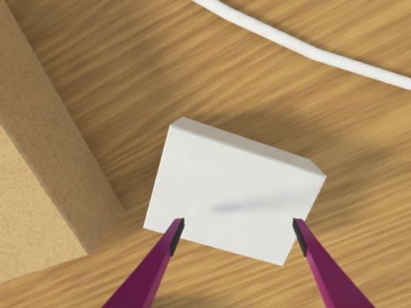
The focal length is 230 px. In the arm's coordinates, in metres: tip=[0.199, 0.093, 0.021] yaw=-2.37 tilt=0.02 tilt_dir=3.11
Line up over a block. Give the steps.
Block: pixel (232, 191)
Going straight down, the gripper lands at: (238, 211)
Gap right in the picture ~ -0.003 m
Gap up in the picture ~ 0.010 m
Picture right, in the arm's axes = (cos(yaw), sin(yaw)) = (cos(-2.37), sin(-2.37)) = (-0.717, -0.697)
Picture up, in the arm's axes = (-sin(yaw), cos(yaw)) = (0.697, -0.717)
Move = gap right * picture right + gap up * picture up = -0.003 * (-0.717, -0.697) + 0.010 * (0.697, -0.717) = (0.009, -0.005) m
Goal = tip + move = (0.199, 0.093) + (0.009, -0.005) = (0.208, 0.088) m
Length of the move = sqrt(0.009**2 + (-0.005)**2) = 0.010 m
Lined up before moving (within 0.02 m)? 0.010 < 0.02, so yes
